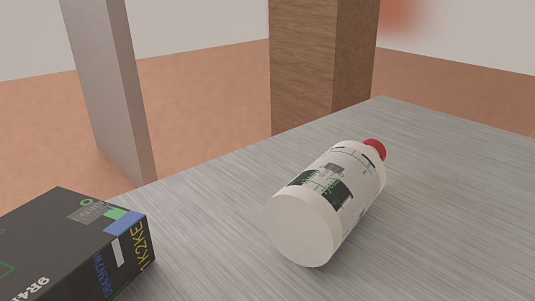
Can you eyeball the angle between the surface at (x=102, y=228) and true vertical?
90°.
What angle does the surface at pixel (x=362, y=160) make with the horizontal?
30°.
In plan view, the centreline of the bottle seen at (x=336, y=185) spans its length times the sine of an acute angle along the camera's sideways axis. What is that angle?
37°.
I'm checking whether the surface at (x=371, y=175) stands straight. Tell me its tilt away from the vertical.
32°.
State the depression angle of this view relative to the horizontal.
28°.
